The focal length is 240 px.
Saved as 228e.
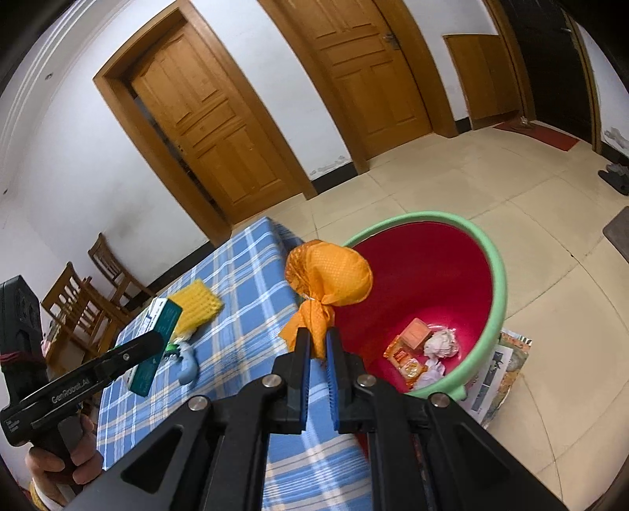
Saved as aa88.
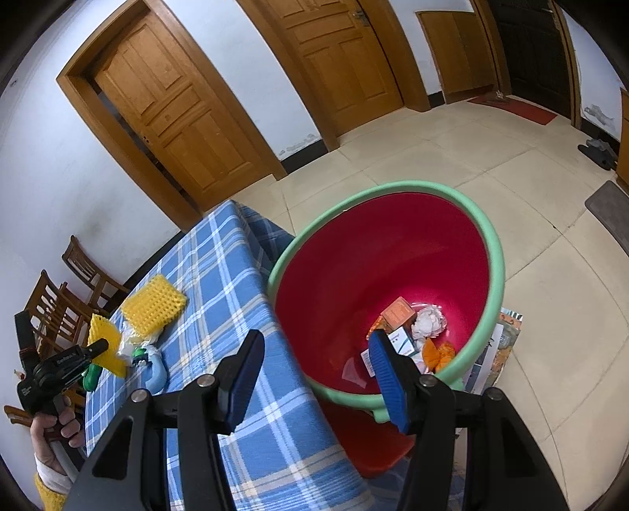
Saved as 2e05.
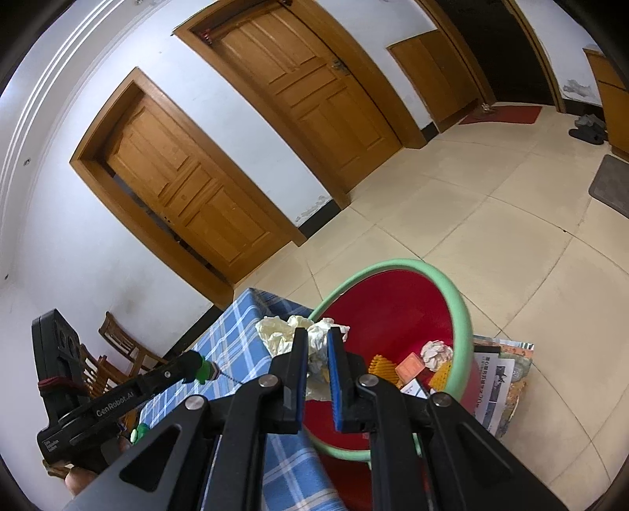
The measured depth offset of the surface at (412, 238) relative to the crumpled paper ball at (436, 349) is 0.76 m.
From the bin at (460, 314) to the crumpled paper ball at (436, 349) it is 0.22 m.
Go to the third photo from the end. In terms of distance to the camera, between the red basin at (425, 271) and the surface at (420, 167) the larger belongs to the surface at (420, 167).
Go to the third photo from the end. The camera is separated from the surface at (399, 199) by 1.29 m.
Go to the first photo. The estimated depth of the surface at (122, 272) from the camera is 1.86 m.
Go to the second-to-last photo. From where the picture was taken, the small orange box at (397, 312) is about 0.40 m away.
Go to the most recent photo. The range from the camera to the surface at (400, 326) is 0.38 m.
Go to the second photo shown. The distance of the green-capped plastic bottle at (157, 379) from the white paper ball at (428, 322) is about 0.38 m.
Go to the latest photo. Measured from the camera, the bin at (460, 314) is 0.18 m away.
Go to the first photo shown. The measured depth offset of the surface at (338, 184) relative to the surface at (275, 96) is 0.48 m.
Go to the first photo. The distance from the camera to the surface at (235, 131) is 1.61 m.
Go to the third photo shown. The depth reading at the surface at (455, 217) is 1.00 m.
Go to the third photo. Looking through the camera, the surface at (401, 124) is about 1.69 m away.
